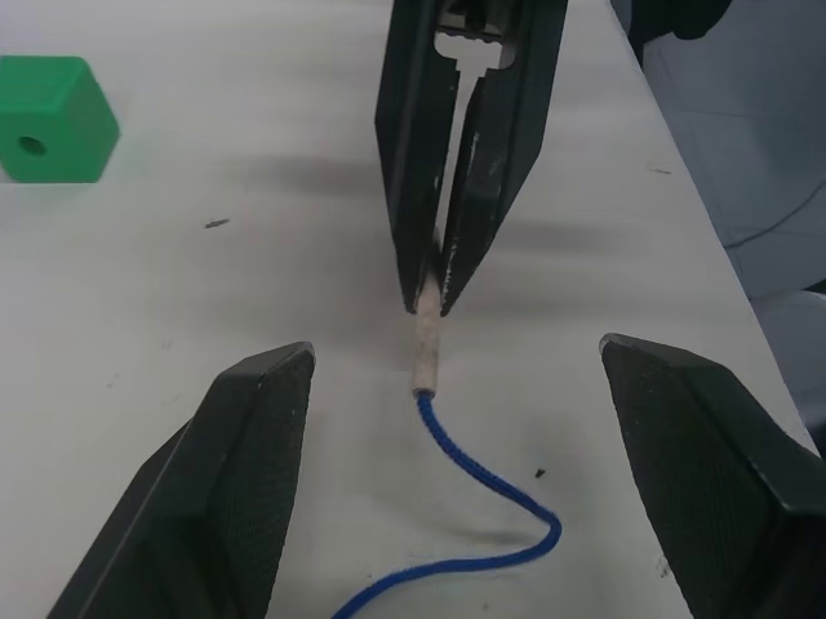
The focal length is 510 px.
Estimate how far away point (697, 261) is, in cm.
16.4
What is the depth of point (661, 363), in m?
0.080
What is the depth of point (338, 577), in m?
0.107
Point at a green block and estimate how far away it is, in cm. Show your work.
Location: (52, 119)
Opposite edges: (60, 57), (60, 182)
Size in pixels = 182 - 57 = 125 px
Real size: about 4.0 cm
Depth = focal length * real size / size in pixels = 510 * 4.0 / 125 = 16.3 cm
